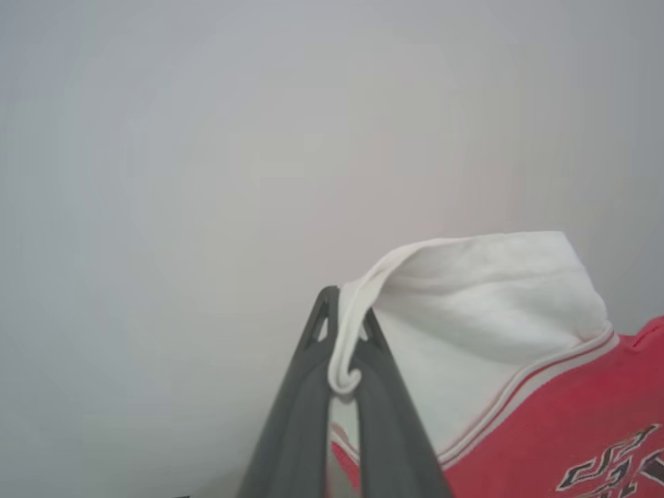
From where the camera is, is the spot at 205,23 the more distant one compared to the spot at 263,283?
No
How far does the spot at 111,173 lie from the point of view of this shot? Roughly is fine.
~41 cm
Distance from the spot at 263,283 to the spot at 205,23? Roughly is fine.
~32 cm
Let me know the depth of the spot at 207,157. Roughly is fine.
~43 cm
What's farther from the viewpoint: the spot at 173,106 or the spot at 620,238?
The spot at 620,238
